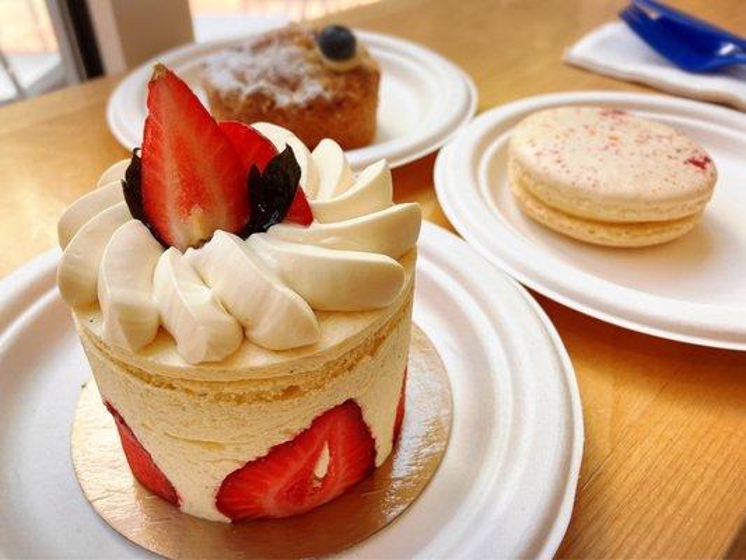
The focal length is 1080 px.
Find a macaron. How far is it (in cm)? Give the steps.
Location: (609, 177)
Edge pixels: (511, 157), (710, 196)
Apparent size = √((710 - 511)² + (196 - 157)²) = 203 px
Real size ≈ 6.6 cm
Depth = focal length × real size / apparent size = 1080 × 6.6 / 203 = 35.1 cm
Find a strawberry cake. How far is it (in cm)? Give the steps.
Location: (242, 308)
Edge pixels: (167, 69), (293, 514)
Apparent size = √((293 - 167)² + (514 - 69)²) = 462 px
Real size ≈ 10.3 cm
Depth = focal length × real size / apparent size = 1080 × 10.3 / 462 = 24.1 cm
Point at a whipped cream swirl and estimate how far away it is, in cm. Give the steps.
Location: (240, 266)
Edge pixels: (60, 291), (419, 233)
Apparent size = √((419 - 60)² + (291 - 233)²) = 364 px
Real size ≈ 7.9 cm
Depth = focal length × real size / apparent size = 1080 × 7.9 / 364 = 23.4 cm
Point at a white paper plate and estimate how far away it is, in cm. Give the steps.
Location: (400, 108)
Edge pixels: (115, 91), (476, 102)
Apparent size = √((476 - 115)² + (102 - 91)²) = 361 px
Real size ≈ 14.9 cm
Depth = focal length × real size / apparent size = 1080 × 14.9 / 361 = 44.6 cm
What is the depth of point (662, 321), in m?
0.294
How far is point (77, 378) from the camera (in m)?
0.296
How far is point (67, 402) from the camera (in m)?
0.288
